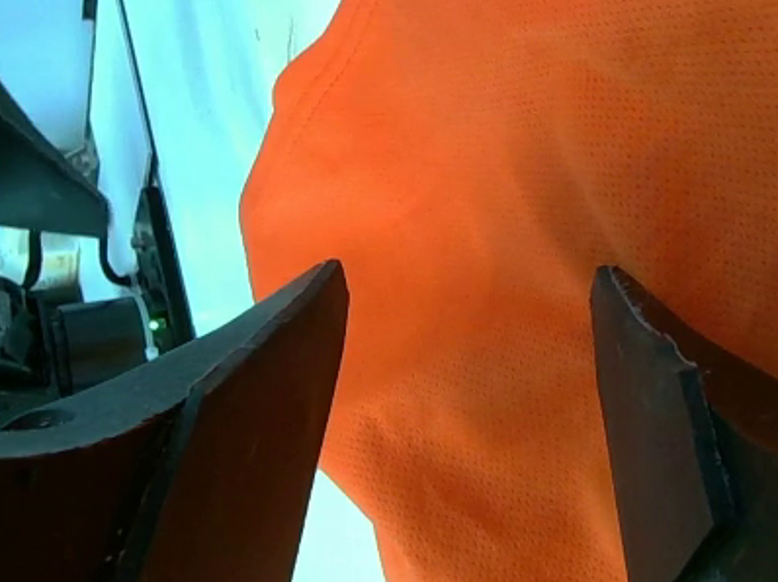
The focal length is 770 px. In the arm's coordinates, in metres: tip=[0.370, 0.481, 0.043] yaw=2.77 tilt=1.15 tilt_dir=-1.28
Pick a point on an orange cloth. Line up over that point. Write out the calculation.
Orange cloth: at (734, 8)
Going straight down, the gripper lands at: (538, 271)
Error right in the image ≈ 0.051 m
Error up in the image ≈ 0.048 m
Image right, in the arm's axes = (cos(yaw), sin(yaw)) = (cos(2.77), sin(2.77)) = (-0.932, 0.363)
Image up, in the arm's axes = (-sin(yaw), cos(yaw)) = (-0.363, -0.932)
Move = error right × image right + error up × image up = 0.051 × (-0.932, 0.363) + 0.048 × (-0.363, -0.932) = (-0.065, -0.026) m
Target = tip + move = (0.370, 0.481) + (-0.065, -0.026) = (0.305, 0.455) m
Distance to move = √((-0.065)² + (-0.026)²) = 0.070 m
Lined up before moving (within 0.02 m)? 0.070 ≥ 0.02, so no
